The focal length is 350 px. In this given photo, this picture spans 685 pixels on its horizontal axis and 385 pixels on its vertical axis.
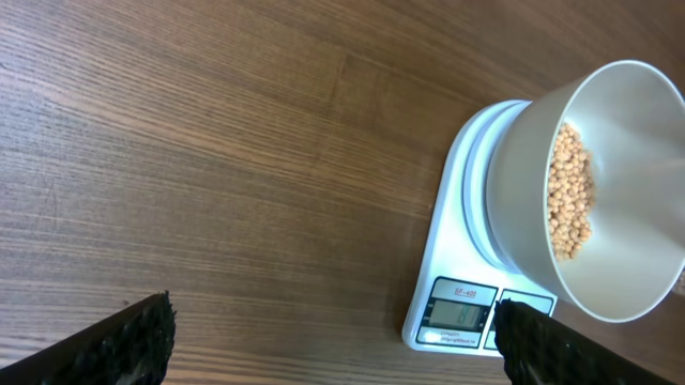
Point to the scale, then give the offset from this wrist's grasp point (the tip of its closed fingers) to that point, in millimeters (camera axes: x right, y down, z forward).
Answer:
(460, 266), offset (91, 23, 171)

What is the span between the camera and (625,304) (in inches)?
8.91

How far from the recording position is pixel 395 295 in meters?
0.270

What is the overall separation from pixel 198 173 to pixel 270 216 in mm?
52

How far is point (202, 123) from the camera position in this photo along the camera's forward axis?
21.5 centimetres

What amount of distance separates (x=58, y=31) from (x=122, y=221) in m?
0.108

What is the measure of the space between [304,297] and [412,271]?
8.9 centimetres

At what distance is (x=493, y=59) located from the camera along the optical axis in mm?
303

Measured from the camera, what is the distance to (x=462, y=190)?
263mm

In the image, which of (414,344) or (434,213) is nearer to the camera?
(414,344)

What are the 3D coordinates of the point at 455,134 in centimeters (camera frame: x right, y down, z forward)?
(9.3, -4.9, 28.9)

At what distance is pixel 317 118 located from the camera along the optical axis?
0.796 feet

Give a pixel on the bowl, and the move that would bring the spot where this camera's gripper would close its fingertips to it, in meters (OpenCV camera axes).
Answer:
(535, 183), offset (0.108, -0.039, 0.096)

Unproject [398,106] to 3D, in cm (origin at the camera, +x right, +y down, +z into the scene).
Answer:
(4.2, -6.7, 26.7)

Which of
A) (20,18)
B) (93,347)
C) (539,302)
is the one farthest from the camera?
(539,302)

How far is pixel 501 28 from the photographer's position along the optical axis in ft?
1.004

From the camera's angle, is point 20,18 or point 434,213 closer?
point 20,18

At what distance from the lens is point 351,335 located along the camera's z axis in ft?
0.843

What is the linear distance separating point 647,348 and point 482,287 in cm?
29.4
